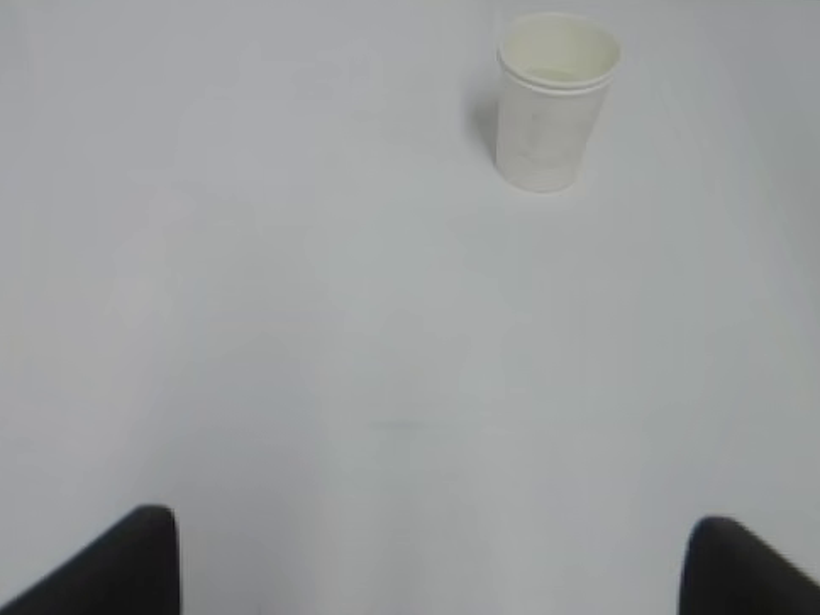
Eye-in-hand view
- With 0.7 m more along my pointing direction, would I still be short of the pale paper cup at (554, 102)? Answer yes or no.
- no
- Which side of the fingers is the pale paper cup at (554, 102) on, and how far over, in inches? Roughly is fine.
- I'd say 3 in to the right.
